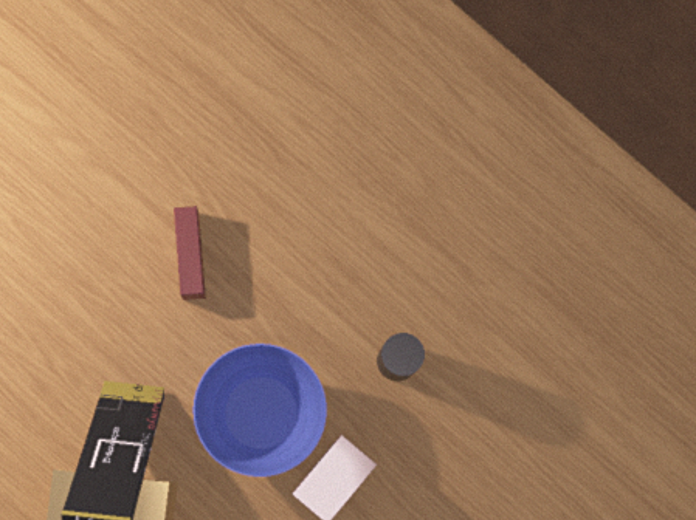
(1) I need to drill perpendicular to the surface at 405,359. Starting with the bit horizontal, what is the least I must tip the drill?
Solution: About 90 deg
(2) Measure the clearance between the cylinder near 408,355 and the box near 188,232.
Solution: About 149 mm
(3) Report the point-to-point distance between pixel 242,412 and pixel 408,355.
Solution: About 150 mm
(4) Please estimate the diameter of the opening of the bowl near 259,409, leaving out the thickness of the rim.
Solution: About 102 mm
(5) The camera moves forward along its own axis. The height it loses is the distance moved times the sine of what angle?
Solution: About 81 deg
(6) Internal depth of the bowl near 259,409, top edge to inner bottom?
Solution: About 49 mm
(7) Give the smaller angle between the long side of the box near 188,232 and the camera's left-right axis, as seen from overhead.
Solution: About 85 deg
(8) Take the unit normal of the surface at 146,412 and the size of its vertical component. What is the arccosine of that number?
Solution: About 52 deg
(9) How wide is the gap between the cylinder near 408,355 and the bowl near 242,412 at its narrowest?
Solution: About 51 mm
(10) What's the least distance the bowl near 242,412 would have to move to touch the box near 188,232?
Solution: About 57 mm
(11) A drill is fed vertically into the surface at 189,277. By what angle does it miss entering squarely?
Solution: About 0 deg
